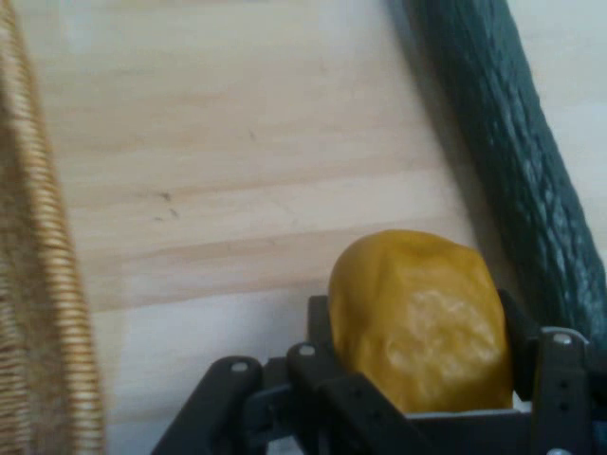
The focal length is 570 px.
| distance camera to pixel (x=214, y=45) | 28.2 centimeters |
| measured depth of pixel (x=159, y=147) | 26.7 centimeters |
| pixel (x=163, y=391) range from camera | 24.3 centimeters |
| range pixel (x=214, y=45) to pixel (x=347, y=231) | 11.3 centimeters |
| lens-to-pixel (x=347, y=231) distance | 26.5 centimeters |
